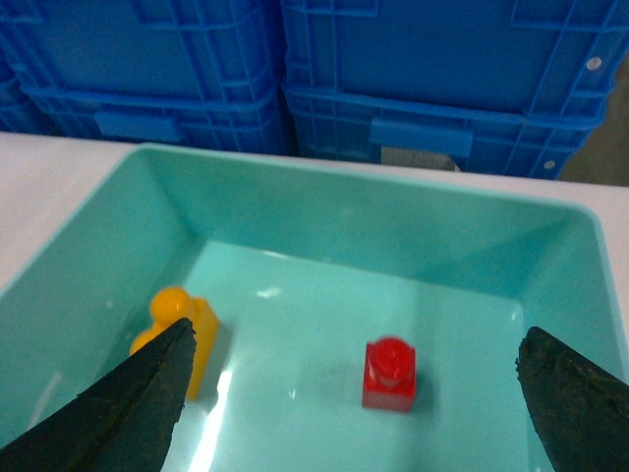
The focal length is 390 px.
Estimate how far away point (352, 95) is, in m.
0.398
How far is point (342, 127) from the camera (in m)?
0.431
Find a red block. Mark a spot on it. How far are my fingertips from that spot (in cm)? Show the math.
Where the fingertips would meet: at (355, 334), depth ~ 10.1 cm
Red block: at (389, 383), depth ~ 22.3 cm
Forward = object depth - fingertip depth = 22.3 - 10.1 = 12.2 cm
Right of the fingertips ~ 3.0 cm
Down from the fingertips ~ 5.5 cm
Total distance = sqrt(forward**2 + right**2 + down**2) = sqrt(12.2**2 + 3.0**2 + 5.5**2) = 13.7 cm
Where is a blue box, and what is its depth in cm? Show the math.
Location: (341, 127)
Edge pixels: (294, 120), (580, 147)
Size in pixels = sqrt((580 - 294)**2 + (147 - 120)**2) = 287 px
Real size ~ 29.2 cm
Depth = focal length * real size / size in pixels = 390 * 29.2 / 287 = 39.7 cm
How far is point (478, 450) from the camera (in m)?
0.239
